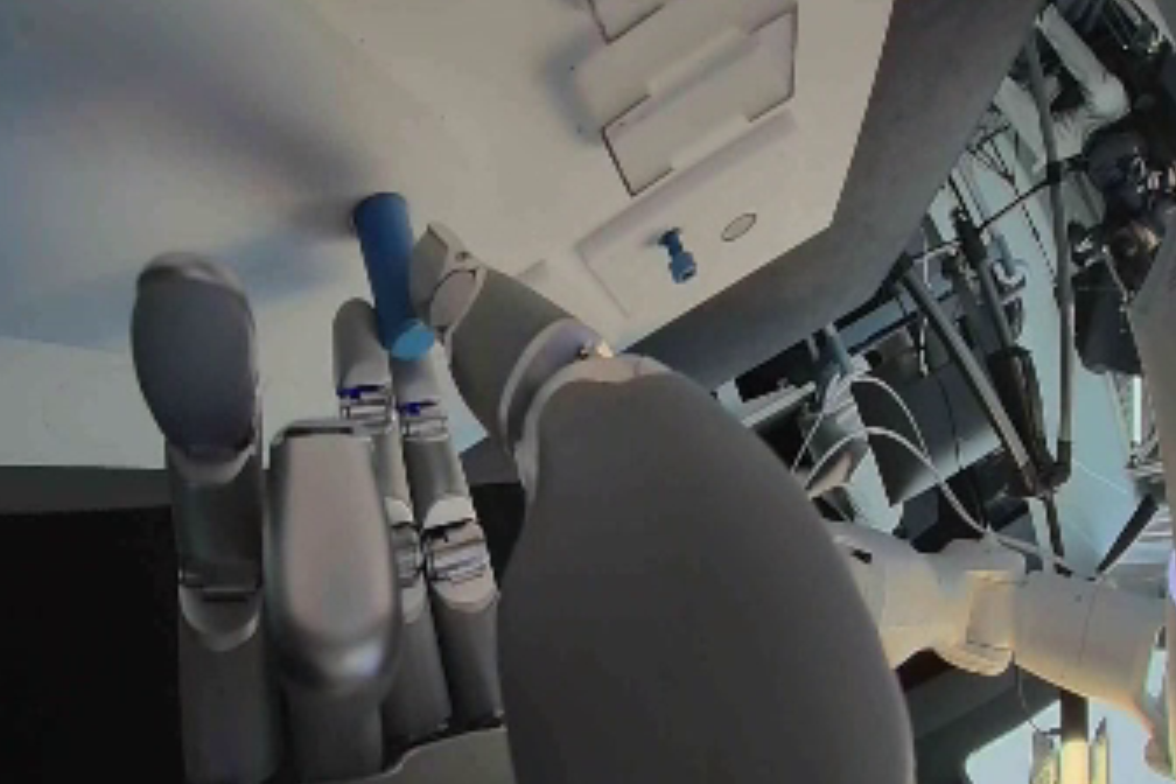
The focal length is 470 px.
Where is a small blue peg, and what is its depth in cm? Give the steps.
Location: (386, 274)
Endpoints: (375, 194), (414, 357)
Span in pixels = sqrt((414 - 375)^2 + (357 - 194)^2) = 168 px
Actual span ≈ 4.4 cm
Depth = focal length * actual span / span in pixels = 470 * 4.4 / 168 = 12.3 cm
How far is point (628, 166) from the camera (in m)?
0.144
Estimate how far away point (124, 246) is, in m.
0.103
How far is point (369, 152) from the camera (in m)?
0.124
